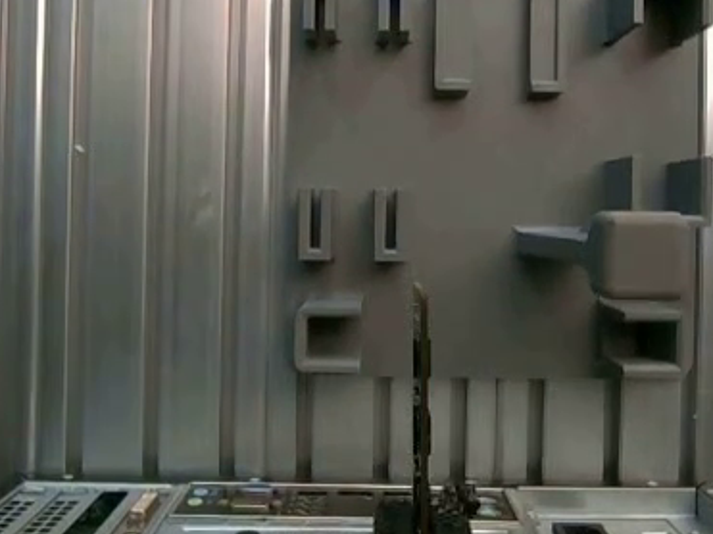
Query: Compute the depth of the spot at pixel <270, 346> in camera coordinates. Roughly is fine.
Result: Close to 39 cm.
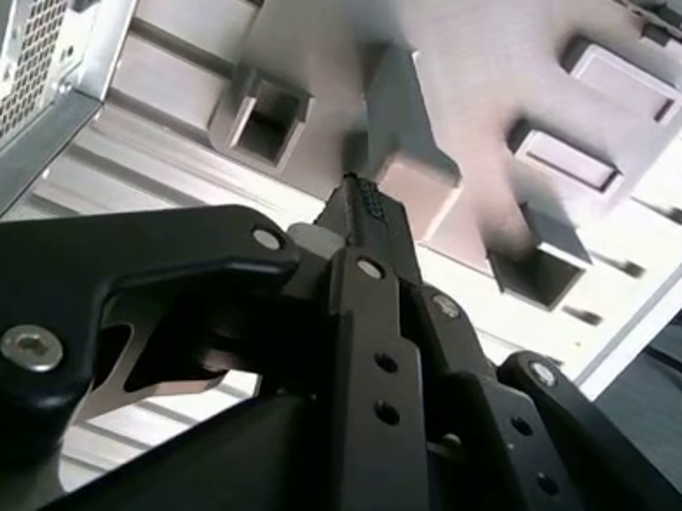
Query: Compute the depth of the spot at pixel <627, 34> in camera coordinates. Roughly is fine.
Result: Close to 33 cm.
